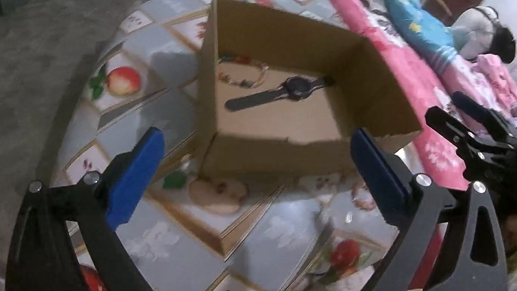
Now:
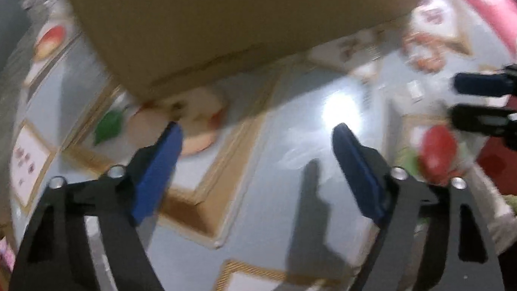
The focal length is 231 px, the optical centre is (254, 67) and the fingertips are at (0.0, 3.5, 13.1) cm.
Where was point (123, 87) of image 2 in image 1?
[190, 159]
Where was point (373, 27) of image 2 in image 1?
[342, 173]
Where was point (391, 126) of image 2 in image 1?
[325, 232]
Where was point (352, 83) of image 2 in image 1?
[314, 203]
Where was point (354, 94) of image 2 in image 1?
[313, 209]
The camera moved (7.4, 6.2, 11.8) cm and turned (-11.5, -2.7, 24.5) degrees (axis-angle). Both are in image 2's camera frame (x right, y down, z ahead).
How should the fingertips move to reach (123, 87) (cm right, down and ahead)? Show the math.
Match in image 1: (190, 159)
Lens distortion: too large to triangulate
Estimated depth ~ 12.4 cm
Right of the camera ~ -7.9 cm
Down from the camera ~ 1.2 cm
From the fingertips = (right, down, depth) - fingertips = (-7.9, 1.2, 12.4) - (0.0, 3.5, 13.1) = (-7.9, -2.3, -0.7) cm
Between the fingers? no
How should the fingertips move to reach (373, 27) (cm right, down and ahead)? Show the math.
Match in image 1: (342, 173)
Lens distortion: too large to triangulate
Estimated depth ~ 19.4 cm
Right of the camera ~ 11.2 cm
Down from the camera ~ -3.8 cm
From the fingertips = (right, down, depth) - fingertips = (11.2, -3.8, 19.4) - (0.0, 3.5, 13.1) = (11.2, -7.3, 6.3) cm
Between the fingers? no
